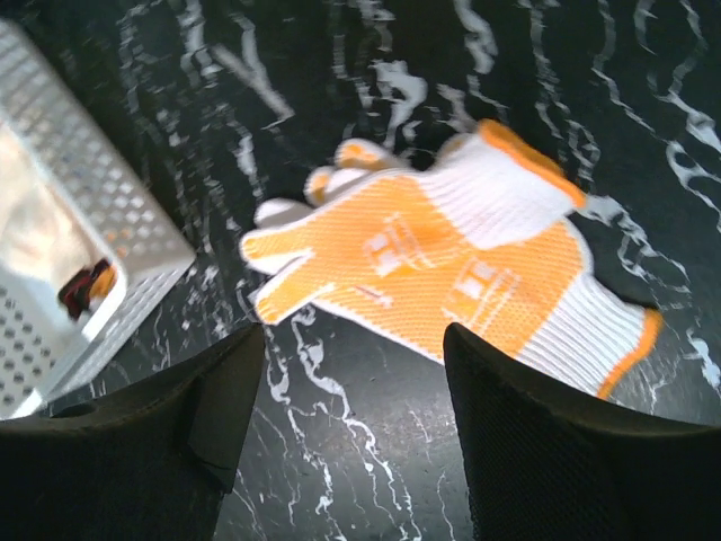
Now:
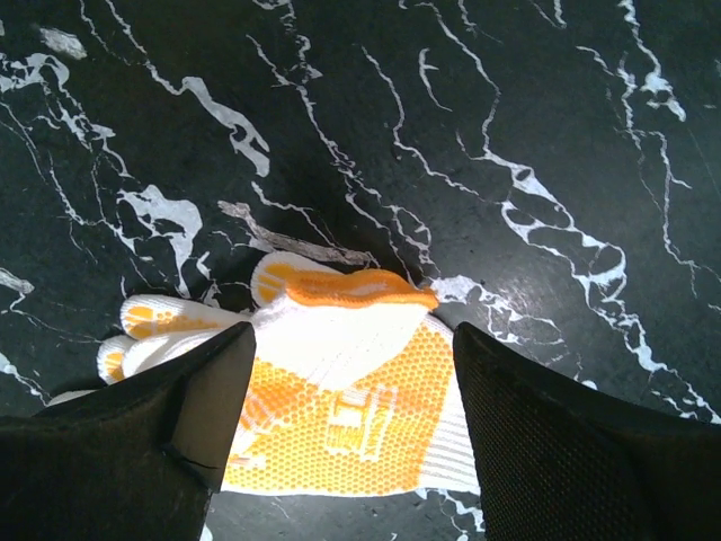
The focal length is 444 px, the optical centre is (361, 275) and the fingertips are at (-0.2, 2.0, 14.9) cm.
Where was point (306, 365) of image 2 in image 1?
[463, 215]
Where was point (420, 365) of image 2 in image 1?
[547, 264]
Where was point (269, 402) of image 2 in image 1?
[420, 240]
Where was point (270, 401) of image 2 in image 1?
[421, 239]
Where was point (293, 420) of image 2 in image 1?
[434, 260]
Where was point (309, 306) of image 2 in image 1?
[491, 145]
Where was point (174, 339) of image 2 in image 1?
[369, 174]
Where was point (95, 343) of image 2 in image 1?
[309, 168]
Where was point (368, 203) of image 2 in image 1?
[555, 114]
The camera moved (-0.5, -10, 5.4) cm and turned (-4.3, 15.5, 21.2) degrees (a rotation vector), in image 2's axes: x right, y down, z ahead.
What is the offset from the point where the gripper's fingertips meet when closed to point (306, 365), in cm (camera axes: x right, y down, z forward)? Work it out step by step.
Match in image 1: (463, 215)
Lens distortion: small
Corrected for the turn = (463, 215) rotated by (4.3, -15.5, -21.2) degrees = (310, 172)
Parallax in y = 172 - 365 = -193 px
Pixels from centre = 172 - 275 = -103 px
Depth = (focal length × move down - pixels from centre × move ahead) / parallax = (444 × (-10) - (-103) × 5.4) / (-193) = (-4440 - (-556.2)) / (-193) = -3883.8 / (-193) = 20.1 cm
Right of the camera = (x - centre x) × depth / focal length = (306 - 361) × 20.1 / 444 = -2.5 cm
Down from the camera = (y - centre y) × depth / focal length = (365 - 275) × 20.1 / 444 = 4.1 cm
From the fingertips = (right, down, depth) - fingertips = (-2.5, 4.1, 20.1) - (-0.2, 2.0, 14.9) = (-2.3, 2.1, 5.2) cm
Would the fingertips close on that exact spot? no
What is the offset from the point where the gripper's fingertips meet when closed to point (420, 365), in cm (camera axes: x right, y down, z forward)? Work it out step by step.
Match in image 1: (547, 264)
Lens distortion: small
Corrected for the turn = (547, 264) rotated by (4.3, -15.5, -21.2) degrees = (400, 191)
Parallax in y = 191 - 365 = -174 px
Pixels from centre = 191 - 275 = -84 px
Depth = (focal length × move down - pixels from centre × move ahead) / parallax = (444 × (-10) - (-84) × 5.4) / (-174) = (-4440 - (-453.6)) / (-174) = -3986.4 / (-174) = 22.9 cm
Right of the camera = (x - centre x) × depth / focal length = (420 - 361) × 22.9 / 444 = 3.0 cm
Down from the camera = (y - centre y) × depth / focal length = (365 - 275) × 22.9 / 444 = 4.6 cm
From the fingertips = (right, down, depth) - fingertips = (3.0, 4.6, 22.9) - (-0.2, 2.0, 14.9) = (3.2, 2.6, 8.0) cm
Would the fingertips close on that exact spot? no
